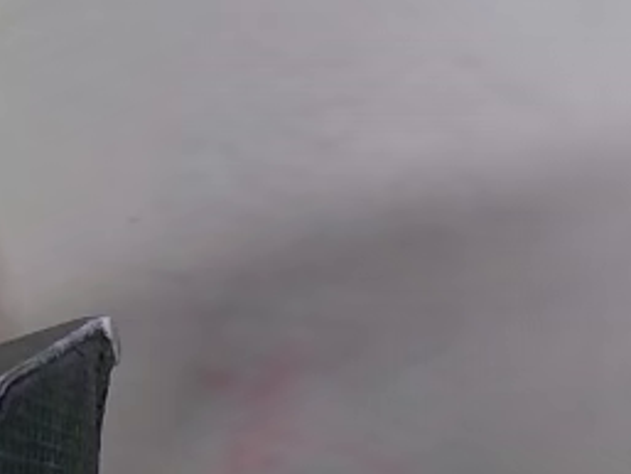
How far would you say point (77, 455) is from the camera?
90 mm

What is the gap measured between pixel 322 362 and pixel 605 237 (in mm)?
43

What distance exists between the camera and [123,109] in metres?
0.13

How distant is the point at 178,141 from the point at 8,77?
2.5cm

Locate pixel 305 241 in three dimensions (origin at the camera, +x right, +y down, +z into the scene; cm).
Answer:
(-0.1, 0.1, 12.7)

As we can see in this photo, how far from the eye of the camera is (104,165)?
5.06 inches

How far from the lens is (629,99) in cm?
14.5

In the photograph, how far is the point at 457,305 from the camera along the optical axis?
123mm

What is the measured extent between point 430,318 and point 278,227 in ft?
0.08

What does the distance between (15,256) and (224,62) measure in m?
0.04

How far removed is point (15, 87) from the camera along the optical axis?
13.3 centimetres

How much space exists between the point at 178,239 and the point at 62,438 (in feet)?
0.14

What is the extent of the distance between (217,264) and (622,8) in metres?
0.08

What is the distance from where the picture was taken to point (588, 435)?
0.11 m

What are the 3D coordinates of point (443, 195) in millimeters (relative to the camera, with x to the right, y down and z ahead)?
(18, -6, 132)

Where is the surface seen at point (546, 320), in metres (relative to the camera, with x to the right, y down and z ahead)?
(0.030, 0.011, 0.122)

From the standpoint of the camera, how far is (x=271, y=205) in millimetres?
129

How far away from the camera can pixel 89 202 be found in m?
0.12
